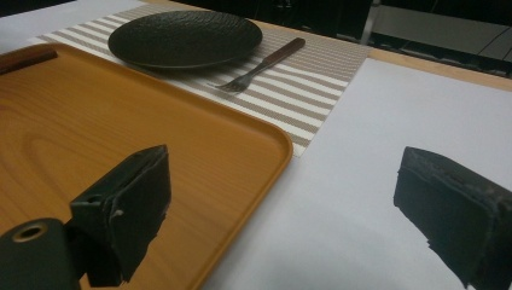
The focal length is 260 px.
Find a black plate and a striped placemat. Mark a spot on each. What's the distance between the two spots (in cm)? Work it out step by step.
Black plate: at (178, 39), depth ≈ 38.9 cm
Striped placemat: at (292, 94), depth ≈ 30.4 cm
Difference in the image plane ≈ 18.7 cm
Depth difference = 38.9 - 30.4 = 8.5 cm
Straight-line distance = √(difference in the image plane² + depth difference²) = √(18.7² + 8.5²) = 20.5 cm
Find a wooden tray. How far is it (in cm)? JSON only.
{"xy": [87, 111], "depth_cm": 26.7}
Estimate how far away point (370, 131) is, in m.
0.262
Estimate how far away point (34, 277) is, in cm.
4.5
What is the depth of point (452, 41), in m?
1.394
